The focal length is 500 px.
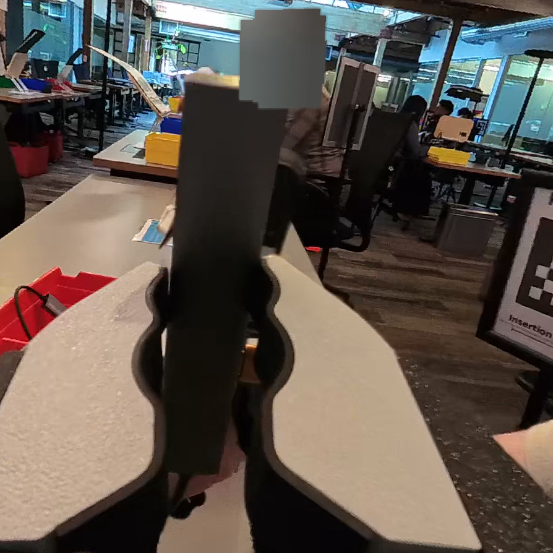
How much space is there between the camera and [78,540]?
60 mm

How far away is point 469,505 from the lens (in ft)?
0.229

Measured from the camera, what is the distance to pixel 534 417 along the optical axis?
930 mm

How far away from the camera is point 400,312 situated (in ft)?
10.078

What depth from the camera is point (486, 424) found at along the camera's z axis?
6.792 feet

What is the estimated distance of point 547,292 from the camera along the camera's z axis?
874 millimetres

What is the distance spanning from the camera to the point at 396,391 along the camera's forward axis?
0.088m
